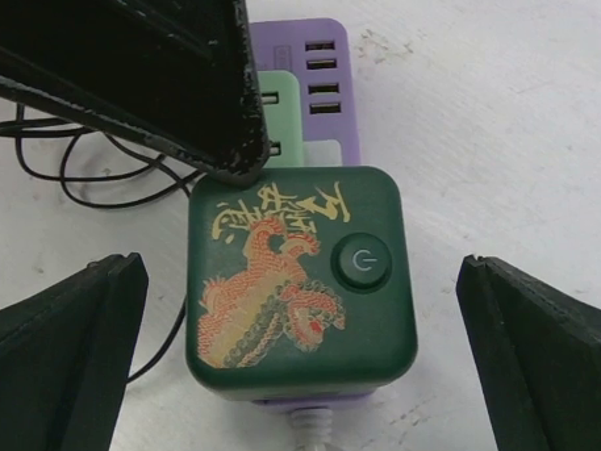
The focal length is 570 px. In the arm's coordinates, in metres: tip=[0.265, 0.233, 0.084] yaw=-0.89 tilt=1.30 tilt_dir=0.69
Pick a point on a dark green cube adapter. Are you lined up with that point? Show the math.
Dark green cube adapter: pixel (299, 328)
Going straight down, the gripper lands at: (301, 266)
Gap right in the image ≈ 0.001 m
Gap up in the image ≈ -0.018 m
Image right, in the arm's axes = (cos(yaw), sin(yaw)) = (cos(-0.89), sin(-0.89)) = (0.629, -0.777)
Image up, in the arm's axes = (-sin(yaw), cos(yaw)) = (0.777, 0.629)
Move = gap right × image right + gap up × image up = 0.001 × (0.629, -0.777) + (-0.018) × (0.777, 0.629) = (-0.013, -0.012) m
Goal = tip + move = (0.265, 0.233) + (-0.013, -0.012) = (0.252, 0.221) m
Length of the move = √((-0.013)² + (-0.012)²) = 0.018 m
Lined up (within 0.02 m)? 0.018 < 0.02, so yes
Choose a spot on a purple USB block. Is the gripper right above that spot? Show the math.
Purple USB block: pixel (303, 46)
Going straight down, the gripper lands at: (301, 266)
Gap right in the image ≈ -0.002 m
Gap up in the image ≈ 0.114 m
Image right, in the arm's axes = (cos(yaw), sin(yaw)) = (cos(-0.89), sin(-0.89)) = (0.629, -0.777)
Image up, in the arm's axes = (-sin(yaw), cos(yaw)) = (0.777, 0.629)
Move = gap right × image right + gap up × image up = -0.002 × (0.629, -0.777) + 0.114 × (0.777, 0.629) = (0.087, 0.073) m
Goal = tip + move = (0.265, 0.233) + (0.087, 0.073) = (0.352, 0.306) m
Length of the move = √(0.087² + 0.073²) = 0.114 m
Lined up (within 0.02 m)? 0.114 ≥ 0.02, so no
